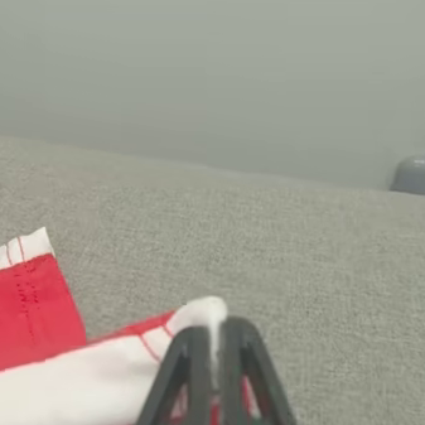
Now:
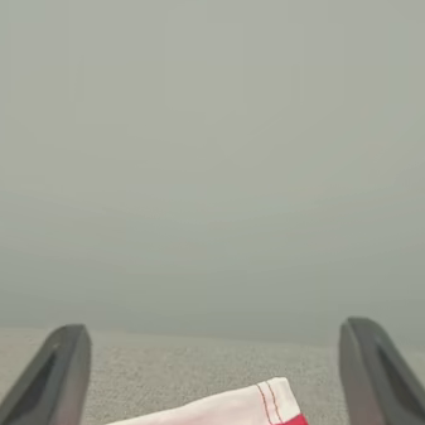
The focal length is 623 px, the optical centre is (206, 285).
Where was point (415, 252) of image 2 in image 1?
[296, 60]
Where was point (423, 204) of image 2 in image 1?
[309, 0]
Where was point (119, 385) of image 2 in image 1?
out of view
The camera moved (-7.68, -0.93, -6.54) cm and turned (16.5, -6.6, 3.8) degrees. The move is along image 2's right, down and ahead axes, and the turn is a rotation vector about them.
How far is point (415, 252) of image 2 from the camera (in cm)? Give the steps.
In image 1: (296, 60)
Lens distortion: small
Without the rotation = (296, 60) rotated by (-16.5, 6.6, -3.8) degrees = (355, 238)
Disparity in x = 355 - 415 = -60 px
Pixels from centre = 355 - 206 = 149 px
Depth = (focal length * move right - pixels from centre * move ahead) / disparity = (623 * (-7.68) - 149 * (-6.54)) / (-60) = (-4784.64 - (-974.46)) / (-60) = -3810.18 / (-60) = 63.5 cm
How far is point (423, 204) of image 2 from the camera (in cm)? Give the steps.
In image 1: (309, 0)
Lens distortion: small
Without the rotation = (309, 0) rotated by (-16.5, 6.6, -3.8) degrees = (360, 185)
Disparity in x = 360 - 423 = -63 px
Pixels from centre = 360 - 206 = 154 px
Depth = (focal length * move right - pixels from centre * move ahead) / disparity = (623 * (-7.68) - 154 * (-6.54)) / (-63) = (-4784.64 - (-1007.16)) / (-63) = -3777.48 / (-63) = 60.0 cm
